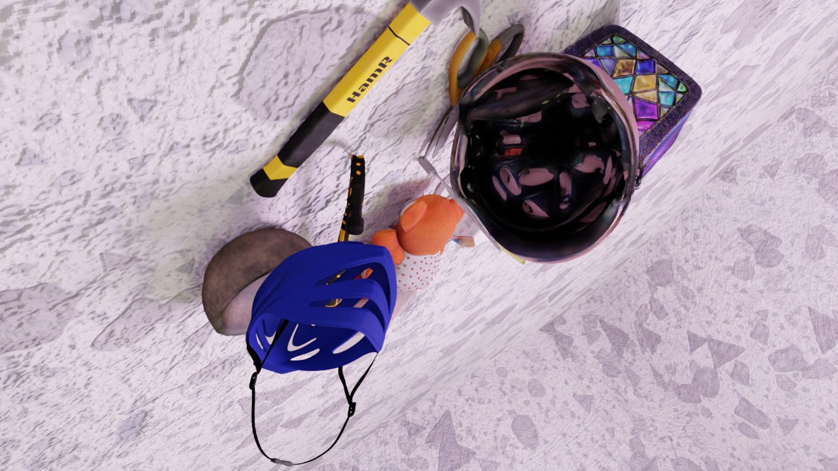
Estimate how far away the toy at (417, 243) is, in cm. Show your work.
Edges: (395, 271), (463, 211)
Physical size across the view: about 14.3 cm
Size in pixels = sqrt((463 - 395)^2 + (271 - 211)^2) = 91 px
Focal length: about 600 px
Distance = focal length * physical size / size in pixels = 600 * 14.3 / 91 = 94.3 cm
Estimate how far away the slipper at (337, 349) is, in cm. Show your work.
Edges: (267, 341), (367, 300)
Physical size across the view: about 19.3 cm
Size in pixels = sqrt((367 - 267)^2 + (341 - 300)^2) = 108 px
Distance = focal length * physical size / size in pixels = 600 * 19.3 / 108 = 107.2 cm
